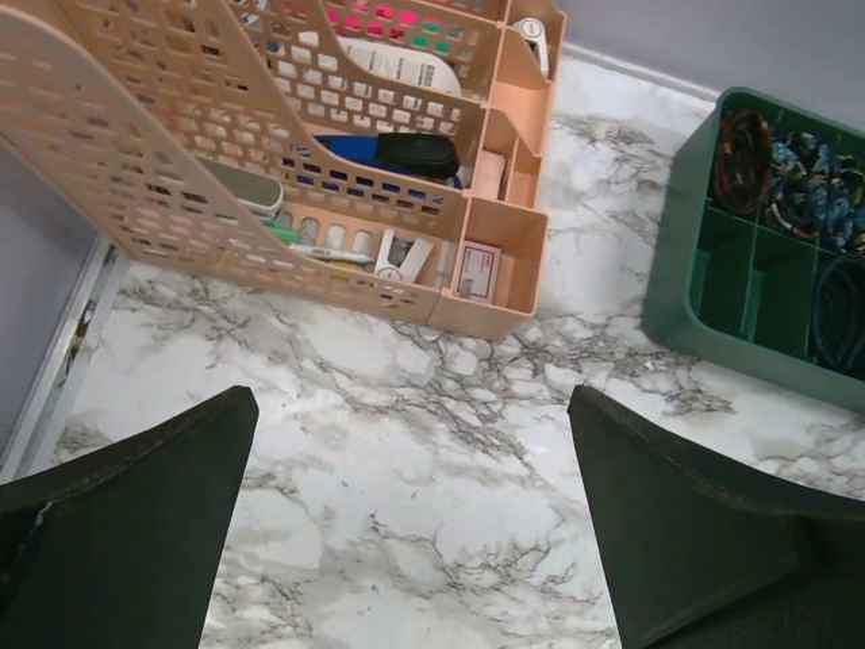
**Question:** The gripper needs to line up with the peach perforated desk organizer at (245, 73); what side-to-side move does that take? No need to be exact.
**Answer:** 11 cm to the left

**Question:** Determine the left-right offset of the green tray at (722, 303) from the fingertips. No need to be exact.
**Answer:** 26 cm to the right

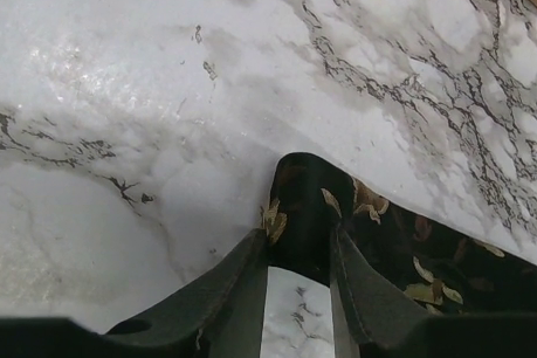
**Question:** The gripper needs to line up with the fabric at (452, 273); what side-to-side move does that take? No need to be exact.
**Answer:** 6 cm to the right

